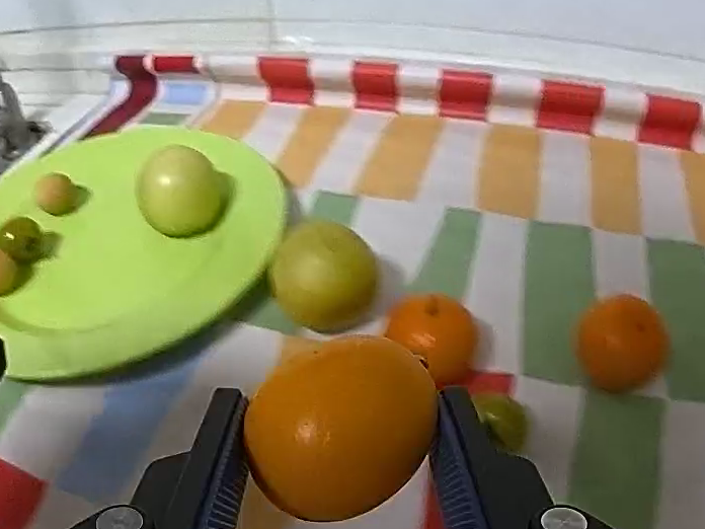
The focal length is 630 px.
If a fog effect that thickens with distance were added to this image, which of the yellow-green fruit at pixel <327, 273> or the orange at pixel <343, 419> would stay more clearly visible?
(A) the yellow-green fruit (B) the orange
B
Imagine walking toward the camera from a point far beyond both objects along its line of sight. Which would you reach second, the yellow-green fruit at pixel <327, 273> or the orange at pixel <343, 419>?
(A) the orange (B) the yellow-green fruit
A
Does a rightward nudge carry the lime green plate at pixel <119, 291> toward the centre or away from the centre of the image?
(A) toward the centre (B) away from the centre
A
